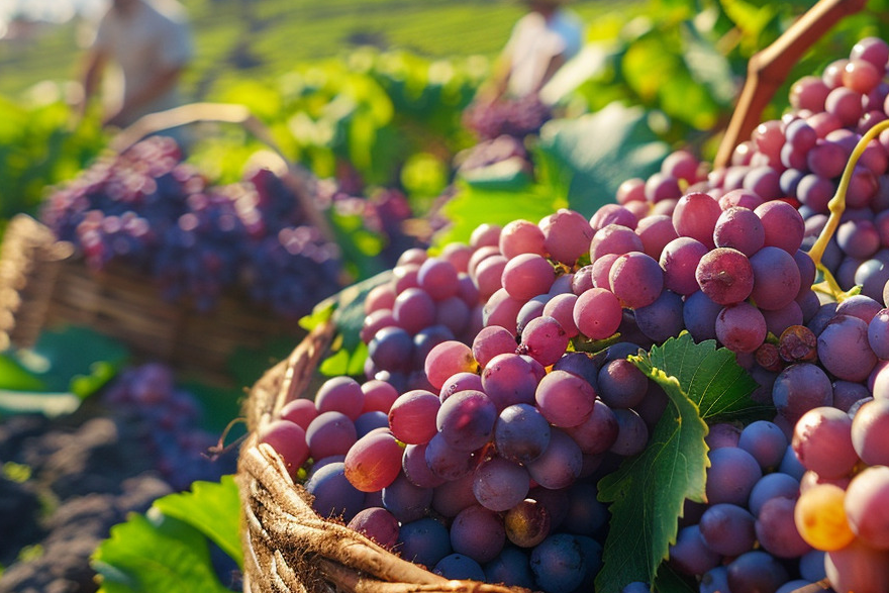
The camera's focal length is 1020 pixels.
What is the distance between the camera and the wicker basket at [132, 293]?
0.987 m
